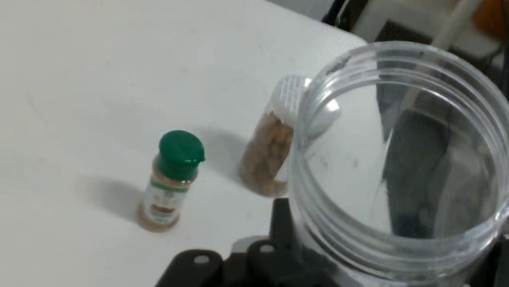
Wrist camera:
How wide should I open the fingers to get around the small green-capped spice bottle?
1.2 in
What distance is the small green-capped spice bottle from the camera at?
16.6 in
